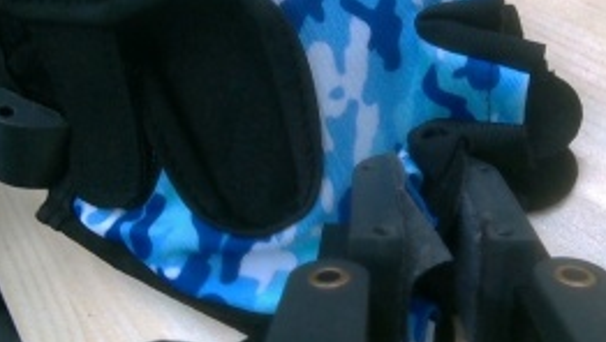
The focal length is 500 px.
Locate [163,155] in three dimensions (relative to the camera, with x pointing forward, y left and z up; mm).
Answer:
(113, 30, 3)

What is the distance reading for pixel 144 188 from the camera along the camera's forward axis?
123 mm

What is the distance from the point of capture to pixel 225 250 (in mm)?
104

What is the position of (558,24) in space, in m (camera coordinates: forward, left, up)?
(0.118, -0.064, 0.037)

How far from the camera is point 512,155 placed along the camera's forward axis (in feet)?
0.289

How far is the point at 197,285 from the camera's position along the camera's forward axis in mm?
111

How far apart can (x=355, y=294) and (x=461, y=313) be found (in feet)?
0.084

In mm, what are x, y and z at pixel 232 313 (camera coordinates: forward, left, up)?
(103, 14, -28)

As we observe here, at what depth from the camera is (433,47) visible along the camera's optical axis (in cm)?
9.0

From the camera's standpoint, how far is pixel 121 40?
103mm

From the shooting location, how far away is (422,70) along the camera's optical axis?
0.092m

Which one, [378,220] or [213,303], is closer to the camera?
[378,220]

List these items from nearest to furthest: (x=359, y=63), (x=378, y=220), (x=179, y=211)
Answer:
(x=378, y=220)
(x=359, y=63)
(x=179, y=211)

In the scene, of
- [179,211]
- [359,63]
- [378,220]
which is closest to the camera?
[378,220]

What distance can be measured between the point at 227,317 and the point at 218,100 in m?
0.045

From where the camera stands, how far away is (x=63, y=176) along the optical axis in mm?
128

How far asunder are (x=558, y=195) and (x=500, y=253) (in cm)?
3.7

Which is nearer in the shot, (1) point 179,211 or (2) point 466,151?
(2) point 466,151

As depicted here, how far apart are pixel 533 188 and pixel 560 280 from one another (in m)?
0.032

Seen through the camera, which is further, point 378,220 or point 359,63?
point 359,63

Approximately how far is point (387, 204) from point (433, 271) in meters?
0.015

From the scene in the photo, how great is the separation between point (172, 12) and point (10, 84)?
0.178 ft

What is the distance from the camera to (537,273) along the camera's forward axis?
65mm
